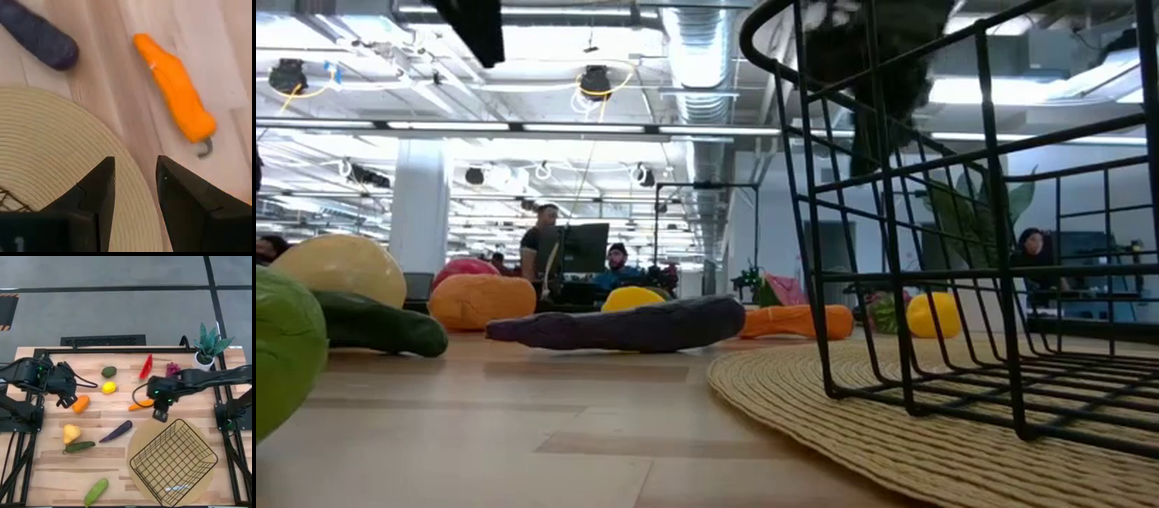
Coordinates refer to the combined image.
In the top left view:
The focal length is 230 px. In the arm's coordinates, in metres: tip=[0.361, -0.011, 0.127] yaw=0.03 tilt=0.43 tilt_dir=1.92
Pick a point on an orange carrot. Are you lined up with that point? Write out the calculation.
Orange carrot: at (176, 89)
Spot straight below the gripper: (142, 150)
Offset right in the picture ≈ 0.033 m
Offset up in the picture ≈ 0.060 m
Picture right, in the arm's axes = (cos(yaw), sin(yaw)) = (cos(0.03), sin(0.03)) = (1.000, 0.030)
Picture up, in the arm's axes = (-sin(yaw), cos(yaw)) = (-0.030, 1.000)
Move = offset right × picture right + offset up × picture up = 0.033 × (1.000, 0.030) + 0.060 × (-0.030, 1.000) = (0.031, 0.061) m
Target = tip + move = (0.361, -0.011) + (0.031, 0.061) = (0.392, 0.050) m
Length of the move = √(0.031² + 0.061²) = 0.068 m
Lined up (within 0.02 m)? 0.068 ≥ 0.02, so no
